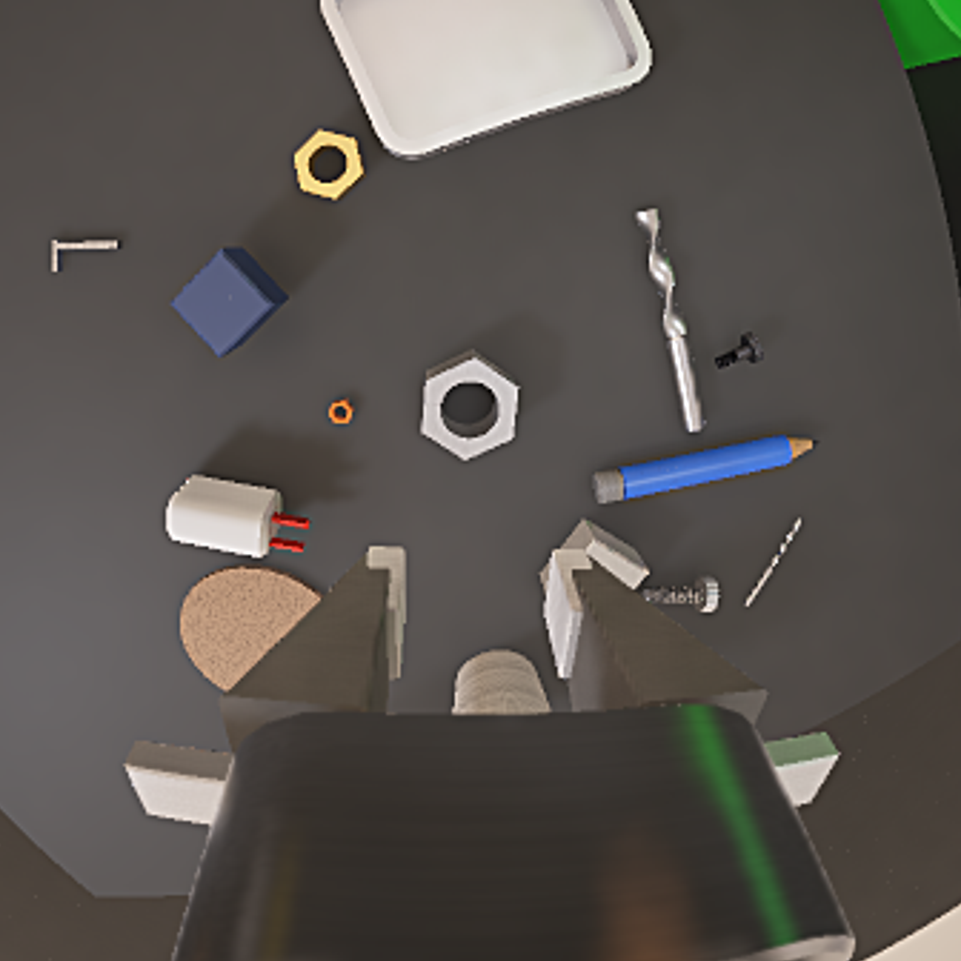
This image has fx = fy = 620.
which closer to hand, the plug at (230, 516) or the bolt at (742, 353): plug
which closer to hand, the marker at (696, 467) or the bolt at (696, 593): marker
which closer to hand, the nut at (470, 433) or the drill bit at (673, 327): nut
which closer to hand, the cube at (230, 298) or the nut at (316, 153): cube
which closer to hand, point (873, 193) or point (132, 499): point (132, 499)
